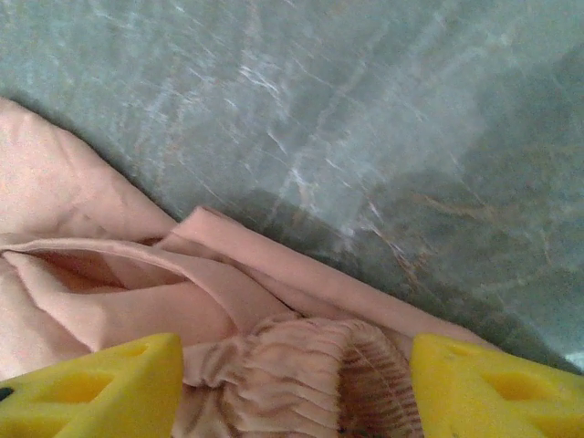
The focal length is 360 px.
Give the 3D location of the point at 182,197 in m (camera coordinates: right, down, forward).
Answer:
(-0.054, -0.009, 0.171)

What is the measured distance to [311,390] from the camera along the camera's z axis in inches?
3.81

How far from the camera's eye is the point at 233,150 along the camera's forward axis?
0.148 m

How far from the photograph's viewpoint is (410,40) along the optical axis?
0.341ft

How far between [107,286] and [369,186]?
0.111 meters

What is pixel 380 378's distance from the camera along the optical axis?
116 mm

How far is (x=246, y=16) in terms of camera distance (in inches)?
5.11

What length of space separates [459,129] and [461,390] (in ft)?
0.231

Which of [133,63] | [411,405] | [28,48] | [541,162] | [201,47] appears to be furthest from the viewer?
[28,48]

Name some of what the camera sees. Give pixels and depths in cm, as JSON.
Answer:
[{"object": "waistband", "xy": [310, 360], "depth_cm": 10.2}]

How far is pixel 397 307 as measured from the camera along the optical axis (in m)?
0.116

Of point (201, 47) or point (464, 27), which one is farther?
point (201, 47)

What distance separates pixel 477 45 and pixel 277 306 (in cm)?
10.3

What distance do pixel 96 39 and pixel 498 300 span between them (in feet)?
0.685

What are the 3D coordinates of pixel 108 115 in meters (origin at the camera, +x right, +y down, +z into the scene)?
(-0.098, -0.053, 0.185)

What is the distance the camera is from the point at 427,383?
83mm

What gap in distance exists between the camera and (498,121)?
0.097 m

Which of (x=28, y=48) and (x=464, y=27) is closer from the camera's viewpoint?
(x=464, y=27)
